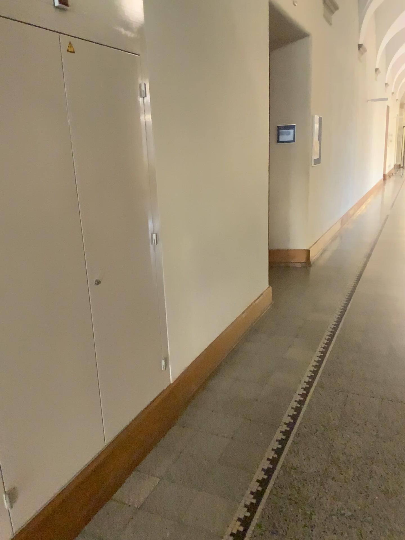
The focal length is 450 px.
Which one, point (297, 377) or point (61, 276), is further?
point (297, 377)

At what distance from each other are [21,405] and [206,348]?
1.62m

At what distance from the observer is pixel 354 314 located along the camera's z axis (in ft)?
13.3

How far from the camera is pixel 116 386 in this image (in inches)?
82.5

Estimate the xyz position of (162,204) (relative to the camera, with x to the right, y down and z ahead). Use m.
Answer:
(-0.21, -0.32, 2.39)

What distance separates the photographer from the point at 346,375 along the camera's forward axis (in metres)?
3.00

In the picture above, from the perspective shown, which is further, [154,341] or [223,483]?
[154,341]

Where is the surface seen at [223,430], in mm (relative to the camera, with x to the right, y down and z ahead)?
(121, 914, 2463)

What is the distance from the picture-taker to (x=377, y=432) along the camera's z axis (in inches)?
94.2

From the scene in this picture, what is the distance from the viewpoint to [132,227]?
213 cm

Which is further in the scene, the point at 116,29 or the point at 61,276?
the point at 116,29

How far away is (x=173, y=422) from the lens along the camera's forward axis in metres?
2.55

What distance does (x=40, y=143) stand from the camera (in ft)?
5.10

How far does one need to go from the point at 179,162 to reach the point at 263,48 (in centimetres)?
147

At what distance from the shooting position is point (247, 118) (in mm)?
3348

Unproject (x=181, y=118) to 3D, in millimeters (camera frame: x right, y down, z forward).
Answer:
(-113, -819, 2514)

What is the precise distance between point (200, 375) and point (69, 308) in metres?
1.37

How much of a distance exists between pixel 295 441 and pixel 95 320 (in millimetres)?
1258

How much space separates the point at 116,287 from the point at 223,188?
138cm

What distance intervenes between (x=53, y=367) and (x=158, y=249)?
0.89m

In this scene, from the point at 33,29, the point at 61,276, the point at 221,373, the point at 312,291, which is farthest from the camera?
the point at 312,291

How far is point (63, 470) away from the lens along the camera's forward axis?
1.80 metres

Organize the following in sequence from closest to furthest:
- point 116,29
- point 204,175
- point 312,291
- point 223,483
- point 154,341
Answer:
point 116,29
point 223,483
point 154,341
point 204,175
point 312,291
